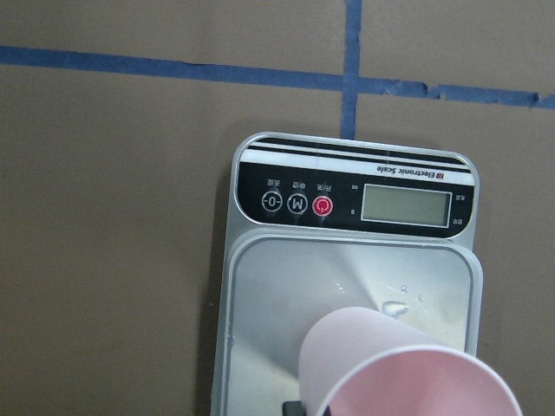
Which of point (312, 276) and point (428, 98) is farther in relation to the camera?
point (428, 98)

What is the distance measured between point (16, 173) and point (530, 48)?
32.7 centimetres

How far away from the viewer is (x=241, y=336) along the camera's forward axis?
217 mm

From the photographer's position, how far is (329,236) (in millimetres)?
229

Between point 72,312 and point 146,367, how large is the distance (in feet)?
0.181

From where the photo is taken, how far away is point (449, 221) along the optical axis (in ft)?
0.790

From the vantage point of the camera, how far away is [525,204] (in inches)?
10.59

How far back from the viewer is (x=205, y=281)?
0.807 feet

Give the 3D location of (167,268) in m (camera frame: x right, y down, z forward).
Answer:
(-0.066, 0.035, 0.243)

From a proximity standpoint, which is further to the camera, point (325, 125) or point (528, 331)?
point (528, 331)

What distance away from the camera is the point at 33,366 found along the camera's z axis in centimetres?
23.6

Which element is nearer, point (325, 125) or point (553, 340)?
point (325, 125)

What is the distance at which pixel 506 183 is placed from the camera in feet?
0.874

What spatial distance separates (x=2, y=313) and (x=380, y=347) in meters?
0.212

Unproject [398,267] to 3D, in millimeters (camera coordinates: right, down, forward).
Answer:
(67, 32, 225)

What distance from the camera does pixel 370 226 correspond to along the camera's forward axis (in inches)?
9.29

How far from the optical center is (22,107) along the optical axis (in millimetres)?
227

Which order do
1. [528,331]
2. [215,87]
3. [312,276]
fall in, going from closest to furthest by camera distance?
[312,276] < [215,87] < [528,331]

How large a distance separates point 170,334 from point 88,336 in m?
0.048

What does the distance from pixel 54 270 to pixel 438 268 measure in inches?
8.71

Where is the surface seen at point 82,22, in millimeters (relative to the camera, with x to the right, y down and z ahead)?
(-111, -107, 229)

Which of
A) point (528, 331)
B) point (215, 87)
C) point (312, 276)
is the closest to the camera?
point (312, 276)

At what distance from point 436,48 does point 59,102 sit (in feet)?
0.755
